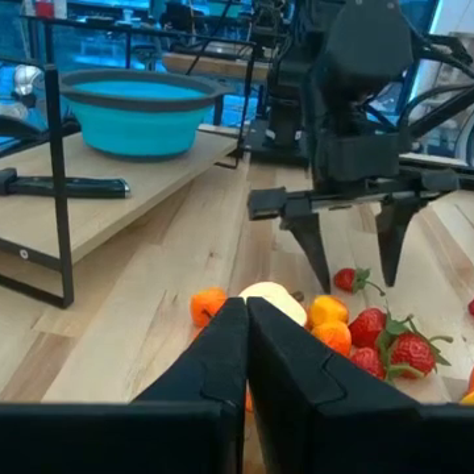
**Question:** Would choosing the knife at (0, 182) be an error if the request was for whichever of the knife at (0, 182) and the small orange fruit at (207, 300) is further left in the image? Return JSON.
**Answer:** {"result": "no"}

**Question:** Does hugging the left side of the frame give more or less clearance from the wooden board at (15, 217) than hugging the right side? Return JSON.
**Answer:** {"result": "less"}

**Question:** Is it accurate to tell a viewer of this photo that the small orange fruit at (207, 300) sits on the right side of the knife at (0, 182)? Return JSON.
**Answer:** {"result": "yes"}

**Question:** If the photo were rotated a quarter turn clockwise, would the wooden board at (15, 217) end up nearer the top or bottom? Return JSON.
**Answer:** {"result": "top"}

